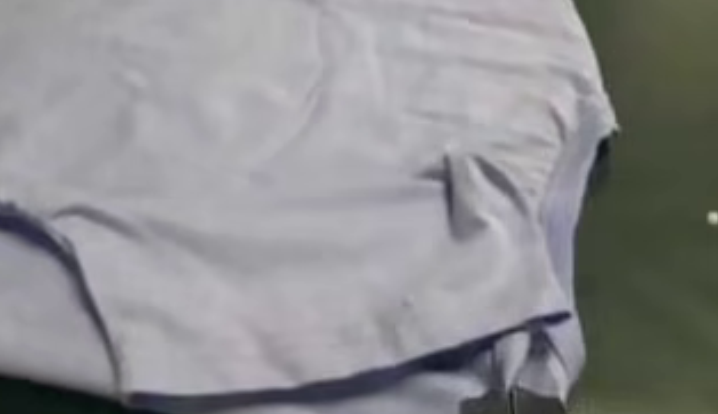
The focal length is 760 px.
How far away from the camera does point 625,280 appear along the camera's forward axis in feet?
0.940

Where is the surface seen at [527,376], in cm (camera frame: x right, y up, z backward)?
(5.9, -5.9, -25.7)

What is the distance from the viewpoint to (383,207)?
31.6cm

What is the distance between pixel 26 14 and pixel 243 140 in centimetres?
18.0

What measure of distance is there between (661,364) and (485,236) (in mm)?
80

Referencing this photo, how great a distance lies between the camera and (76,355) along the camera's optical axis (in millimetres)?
288

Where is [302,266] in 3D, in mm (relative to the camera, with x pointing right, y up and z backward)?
(-21, -23, -300)

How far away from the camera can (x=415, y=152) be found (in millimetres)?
338

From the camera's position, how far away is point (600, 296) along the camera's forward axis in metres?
0.283

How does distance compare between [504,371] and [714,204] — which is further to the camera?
[714,204]

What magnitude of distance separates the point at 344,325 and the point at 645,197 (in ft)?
0.467

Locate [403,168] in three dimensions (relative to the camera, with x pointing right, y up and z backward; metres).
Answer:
(0.020, 0.017, -0.332)

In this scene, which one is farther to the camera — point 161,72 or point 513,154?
point 161,72

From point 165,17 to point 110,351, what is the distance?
21.8 cm

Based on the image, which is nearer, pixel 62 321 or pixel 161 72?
pixel 62 321

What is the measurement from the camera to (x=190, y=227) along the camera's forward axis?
1.043 ft

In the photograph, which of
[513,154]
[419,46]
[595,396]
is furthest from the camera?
[419,46]

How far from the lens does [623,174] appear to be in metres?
0.326

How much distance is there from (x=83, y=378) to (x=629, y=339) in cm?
19.9

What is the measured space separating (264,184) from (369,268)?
0.070 m

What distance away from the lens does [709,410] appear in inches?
9.59

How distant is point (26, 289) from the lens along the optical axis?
31.1 cm

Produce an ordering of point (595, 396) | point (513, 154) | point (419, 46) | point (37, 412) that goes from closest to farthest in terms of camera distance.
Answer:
point (595, 396)
point (37, 412)
point (513, 154)
point (419, 46)
